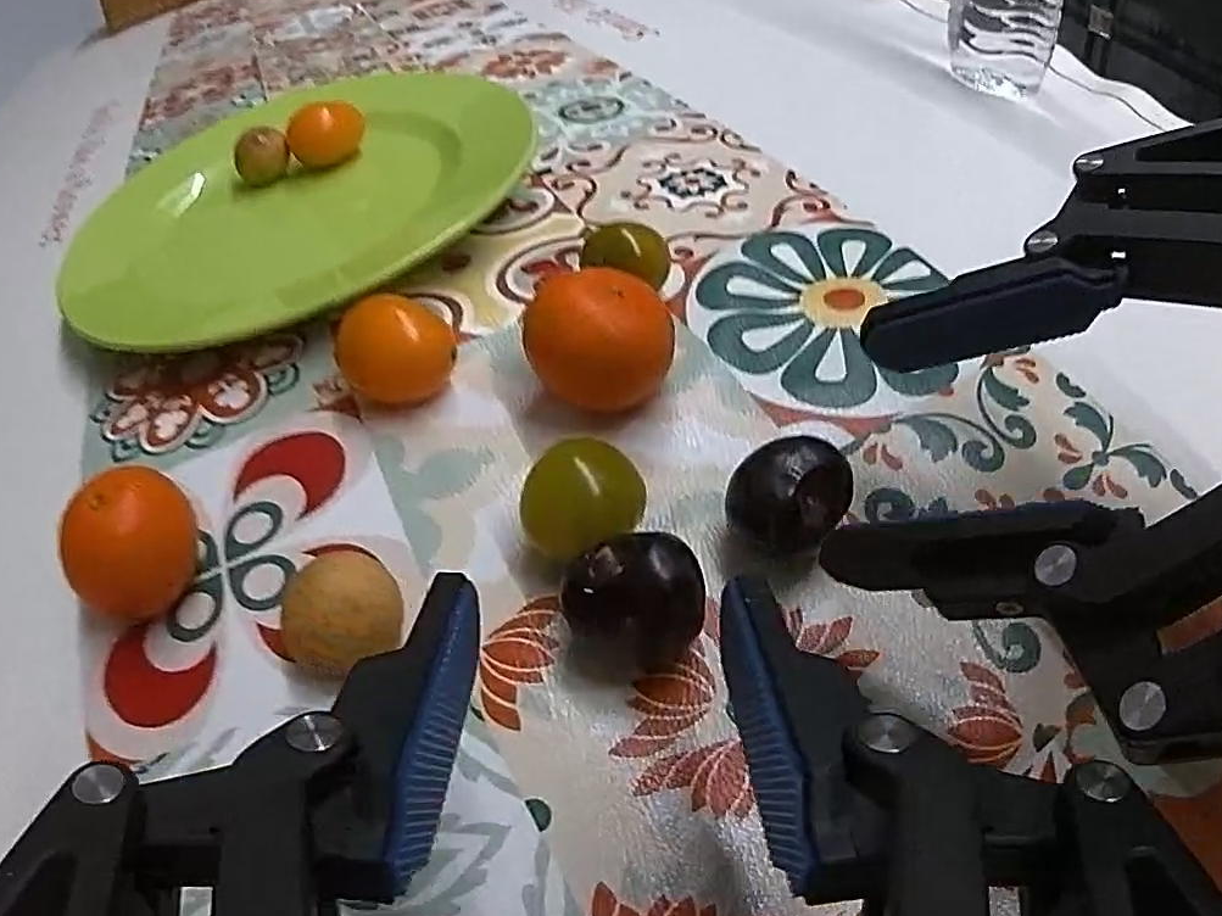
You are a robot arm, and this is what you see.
**Does the left side of the frame lie nearer to the small green fruit seen at x=260, y=157 than the right side does?**
yes

**Which side of the large orange seen at x=600, y=338, left or right from the camera's view, can a gripper come in from sideways with no risk of bumping the small green fruit seen at x=260, y=157?**
right

**Which side edge of the image does the small orange fruit seen at x=328, y=133 manage to be nearer to than the large orange seen at x=600, y=338, left or right?**
left

